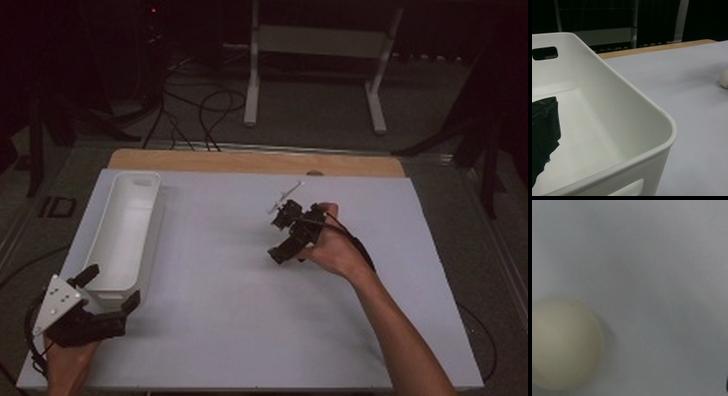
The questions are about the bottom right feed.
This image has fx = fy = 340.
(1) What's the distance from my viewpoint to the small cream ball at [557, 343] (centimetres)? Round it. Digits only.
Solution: 13
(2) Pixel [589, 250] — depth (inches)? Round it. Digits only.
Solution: 7
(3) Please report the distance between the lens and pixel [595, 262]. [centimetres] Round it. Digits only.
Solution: 18
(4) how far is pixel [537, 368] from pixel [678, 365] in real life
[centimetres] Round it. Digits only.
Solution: 8
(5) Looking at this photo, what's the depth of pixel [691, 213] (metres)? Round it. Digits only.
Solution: 0.20
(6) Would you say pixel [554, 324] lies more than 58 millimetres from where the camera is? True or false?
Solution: true
